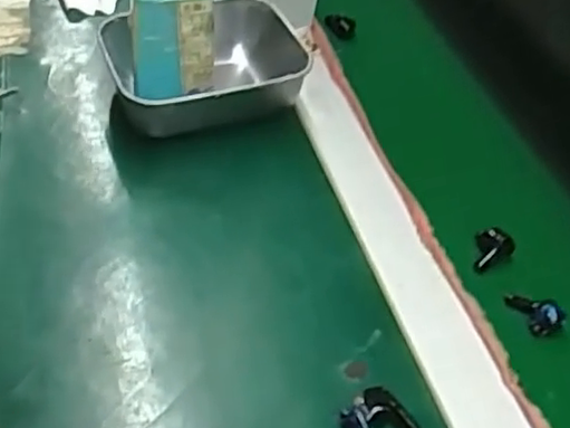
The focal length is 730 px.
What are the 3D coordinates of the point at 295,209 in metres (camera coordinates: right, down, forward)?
(0.005, -0.003, 0.457)

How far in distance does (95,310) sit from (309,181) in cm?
16.3

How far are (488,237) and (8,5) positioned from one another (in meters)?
0.42

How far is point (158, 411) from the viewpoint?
0.36 metres

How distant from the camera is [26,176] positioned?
17.71 inches

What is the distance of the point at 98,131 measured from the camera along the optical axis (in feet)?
1.61

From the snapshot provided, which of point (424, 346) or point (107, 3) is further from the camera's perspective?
point (107, 3)

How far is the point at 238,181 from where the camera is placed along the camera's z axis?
468 millimetres

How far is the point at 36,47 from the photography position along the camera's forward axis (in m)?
0.55

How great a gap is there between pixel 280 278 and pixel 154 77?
0.505 ft

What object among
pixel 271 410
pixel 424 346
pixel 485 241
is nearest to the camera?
pixel 271 410

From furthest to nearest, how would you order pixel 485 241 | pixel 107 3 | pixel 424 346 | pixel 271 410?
pixel 107 3, pixel 485 241, pixel 424 346, pixel 271 410

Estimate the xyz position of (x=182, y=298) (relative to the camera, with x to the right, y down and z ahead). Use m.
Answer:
(-0.058, 0.047, 0.409)

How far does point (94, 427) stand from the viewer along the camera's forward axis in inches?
13.87

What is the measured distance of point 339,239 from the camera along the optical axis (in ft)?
1.47

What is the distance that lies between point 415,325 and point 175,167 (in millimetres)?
178

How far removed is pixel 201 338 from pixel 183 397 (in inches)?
1.40

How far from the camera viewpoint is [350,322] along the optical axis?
0.41 m

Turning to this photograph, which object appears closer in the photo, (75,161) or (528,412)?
(528,412)

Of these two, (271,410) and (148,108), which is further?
(148,108)

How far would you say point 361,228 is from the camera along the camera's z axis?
455mm

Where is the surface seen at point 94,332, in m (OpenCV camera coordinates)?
(-0.102, 0.063, 0.383)

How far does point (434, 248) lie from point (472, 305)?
0.04 meters
